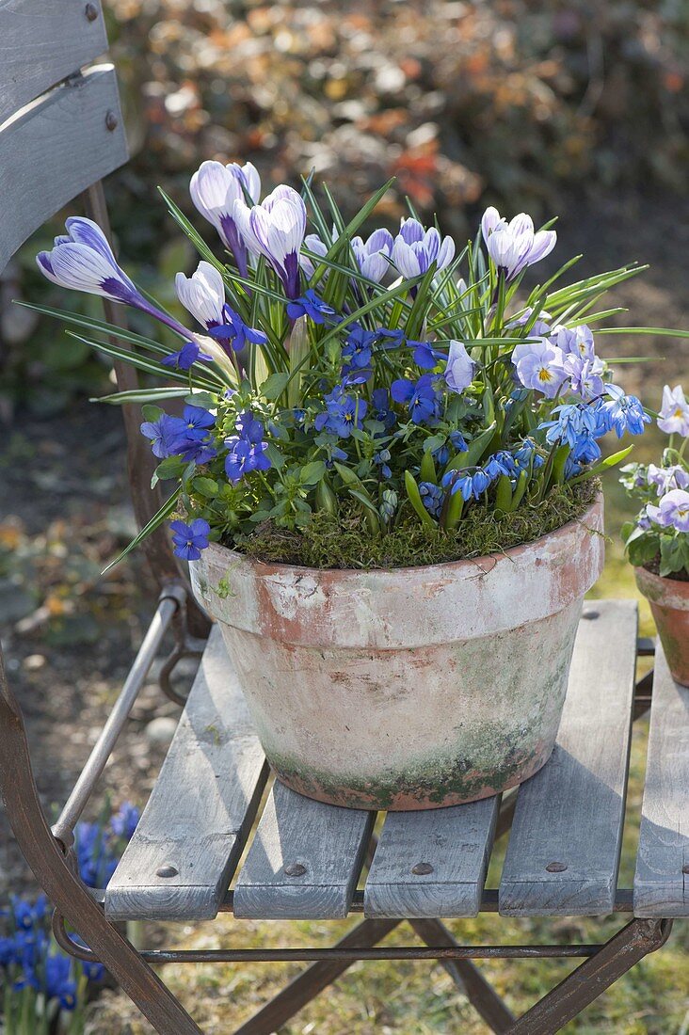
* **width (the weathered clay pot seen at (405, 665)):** 0.7 ft
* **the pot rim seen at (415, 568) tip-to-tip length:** 0.8 ft
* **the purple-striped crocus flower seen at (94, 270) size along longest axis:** 0.4 ft
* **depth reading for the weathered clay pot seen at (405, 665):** 4.1 ft
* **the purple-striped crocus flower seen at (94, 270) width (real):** 0.1 ft
